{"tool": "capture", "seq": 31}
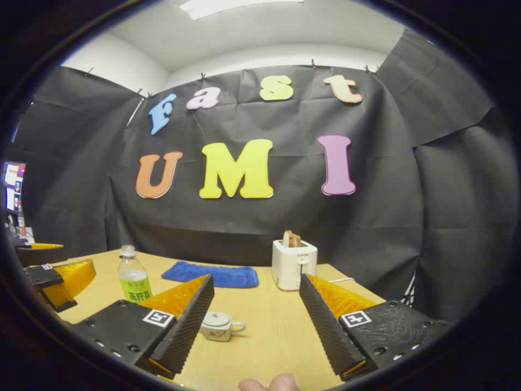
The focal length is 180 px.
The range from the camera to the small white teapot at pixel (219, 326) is 21 centimetres.
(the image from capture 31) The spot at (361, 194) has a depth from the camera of 68 centimetres.
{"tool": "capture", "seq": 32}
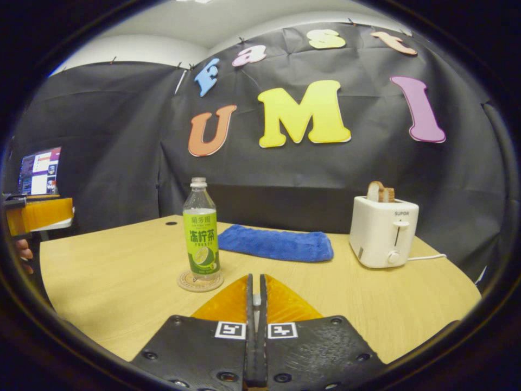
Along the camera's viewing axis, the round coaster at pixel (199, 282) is 27 centimetres out.
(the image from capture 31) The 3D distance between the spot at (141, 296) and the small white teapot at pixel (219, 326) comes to 16 centimetres.
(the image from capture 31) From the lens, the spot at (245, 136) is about 84 centimetres away.
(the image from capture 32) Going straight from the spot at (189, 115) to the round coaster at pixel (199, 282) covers 107 centimetres.
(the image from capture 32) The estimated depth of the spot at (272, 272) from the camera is 33 centimetres.
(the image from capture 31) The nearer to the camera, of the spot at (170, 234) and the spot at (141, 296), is the spot at (141, 296).
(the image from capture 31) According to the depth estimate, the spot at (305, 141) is 77 centimetres from the camera.
